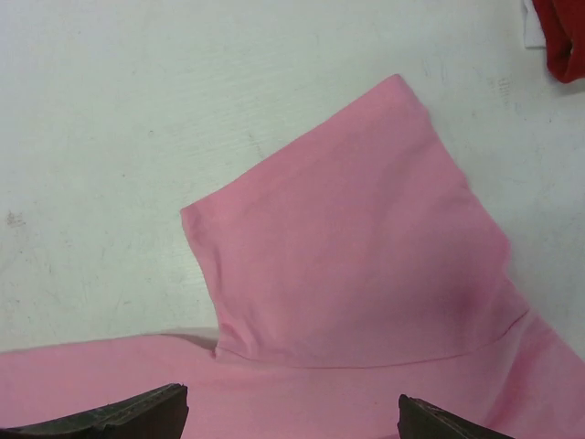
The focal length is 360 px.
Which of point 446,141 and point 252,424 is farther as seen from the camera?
point 252,424

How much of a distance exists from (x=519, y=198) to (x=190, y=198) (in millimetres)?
199

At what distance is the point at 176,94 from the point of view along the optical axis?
23.1cm

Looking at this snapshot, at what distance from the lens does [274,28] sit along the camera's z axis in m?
0.215

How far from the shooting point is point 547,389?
0.211 metres

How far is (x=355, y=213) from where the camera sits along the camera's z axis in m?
0.219

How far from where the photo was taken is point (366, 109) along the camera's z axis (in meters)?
0.211

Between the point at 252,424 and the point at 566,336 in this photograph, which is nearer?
the point at 566,336

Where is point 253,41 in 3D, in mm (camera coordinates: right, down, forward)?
(-23, -108, 218)

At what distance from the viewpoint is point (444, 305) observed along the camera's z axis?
21.6 cm

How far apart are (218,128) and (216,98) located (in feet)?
0.061

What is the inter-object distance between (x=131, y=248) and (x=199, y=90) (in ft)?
0.385

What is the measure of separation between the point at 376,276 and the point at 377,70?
4.80 inches

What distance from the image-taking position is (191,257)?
24.2 cm

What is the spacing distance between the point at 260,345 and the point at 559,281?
0.604 ft

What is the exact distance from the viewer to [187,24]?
8.82 inches

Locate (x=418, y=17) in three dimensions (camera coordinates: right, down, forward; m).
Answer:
(0.072, -0.113, 0.200)

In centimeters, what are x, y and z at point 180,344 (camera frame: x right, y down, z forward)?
(-7.7, 8.8, 25.1)

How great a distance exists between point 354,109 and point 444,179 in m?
0.067

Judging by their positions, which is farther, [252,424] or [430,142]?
[252,424]

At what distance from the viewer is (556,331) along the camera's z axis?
0.206 meters
